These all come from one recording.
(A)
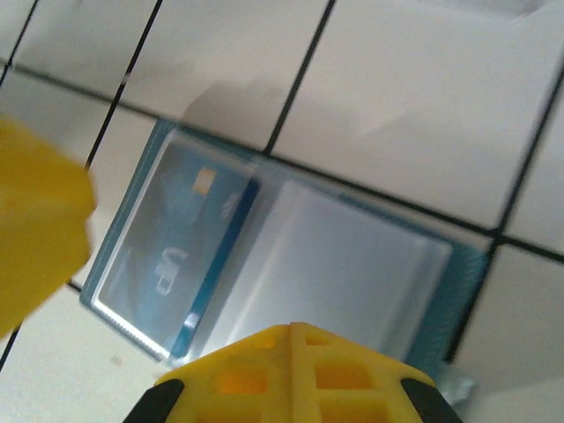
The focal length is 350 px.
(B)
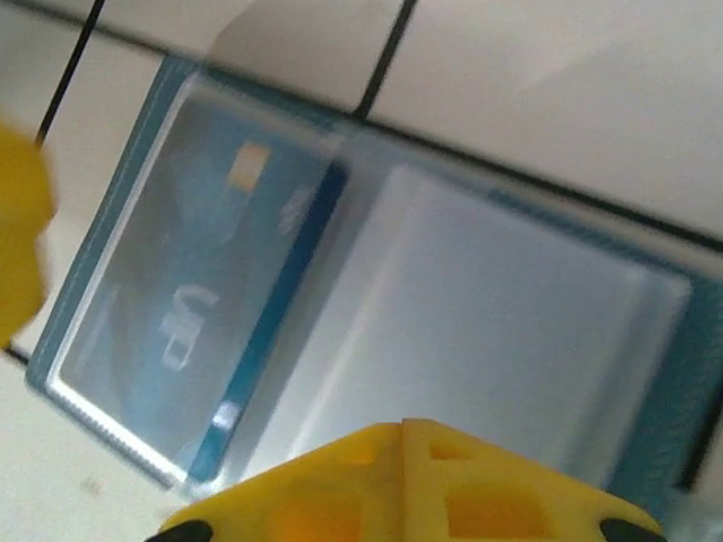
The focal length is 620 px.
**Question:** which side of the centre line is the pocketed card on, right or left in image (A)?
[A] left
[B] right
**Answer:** A

